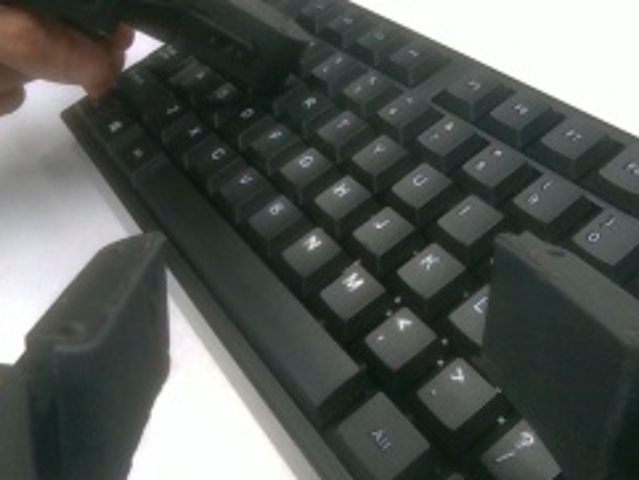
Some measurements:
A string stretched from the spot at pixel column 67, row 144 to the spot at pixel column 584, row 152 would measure 0.21m.
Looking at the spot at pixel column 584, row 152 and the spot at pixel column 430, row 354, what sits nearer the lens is the spot at pixel column 430, row 354.
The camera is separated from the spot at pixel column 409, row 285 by 0.15m.
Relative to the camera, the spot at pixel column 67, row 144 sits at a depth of 0.26m.
